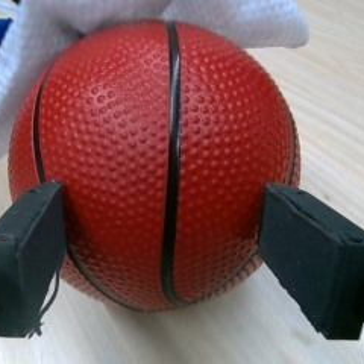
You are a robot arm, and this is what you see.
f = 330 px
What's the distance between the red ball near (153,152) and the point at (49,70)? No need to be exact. 5 cm
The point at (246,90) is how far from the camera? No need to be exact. 10 cm
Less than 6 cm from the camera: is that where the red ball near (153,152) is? No
